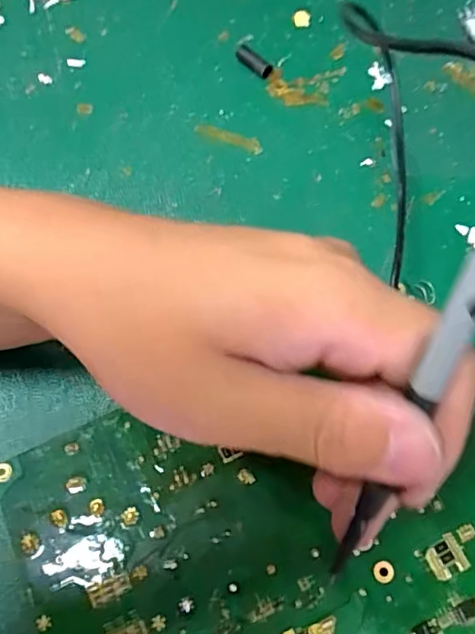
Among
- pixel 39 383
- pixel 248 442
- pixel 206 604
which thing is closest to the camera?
pixel 248 442

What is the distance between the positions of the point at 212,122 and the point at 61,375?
0.534ft

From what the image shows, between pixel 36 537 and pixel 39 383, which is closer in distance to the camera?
pixel 36 537

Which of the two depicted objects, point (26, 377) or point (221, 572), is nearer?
point (221, 572)

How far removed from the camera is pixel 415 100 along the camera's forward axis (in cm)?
32.6

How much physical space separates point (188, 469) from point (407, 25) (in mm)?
297

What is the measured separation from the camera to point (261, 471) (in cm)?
23.0

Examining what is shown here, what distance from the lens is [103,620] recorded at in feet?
0.690

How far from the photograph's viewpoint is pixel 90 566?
21.9 cm

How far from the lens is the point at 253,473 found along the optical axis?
0.754 ft

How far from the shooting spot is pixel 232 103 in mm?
332

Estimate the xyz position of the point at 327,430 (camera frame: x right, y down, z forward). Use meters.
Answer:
(0.024, 0.029, 0.142)

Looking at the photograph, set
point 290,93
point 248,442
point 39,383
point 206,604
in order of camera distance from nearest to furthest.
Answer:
point 248,442 < point 206,604 < point 39,383 < point 290,93

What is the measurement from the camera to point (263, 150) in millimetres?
325

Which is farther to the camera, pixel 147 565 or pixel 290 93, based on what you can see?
pixel 290 93

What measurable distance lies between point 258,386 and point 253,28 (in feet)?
0.917

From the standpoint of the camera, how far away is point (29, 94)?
1.123 feet

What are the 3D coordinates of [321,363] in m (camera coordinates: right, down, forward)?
(0.023, 0.013, 0.152)

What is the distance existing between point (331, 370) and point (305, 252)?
3.3cm

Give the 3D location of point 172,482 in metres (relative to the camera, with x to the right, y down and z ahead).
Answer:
(-0.025, 0.067, 0.230)

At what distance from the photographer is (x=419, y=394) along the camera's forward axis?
0.145m

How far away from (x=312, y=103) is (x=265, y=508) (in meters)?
0.230

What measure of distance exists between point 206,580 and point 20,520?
0.254ft
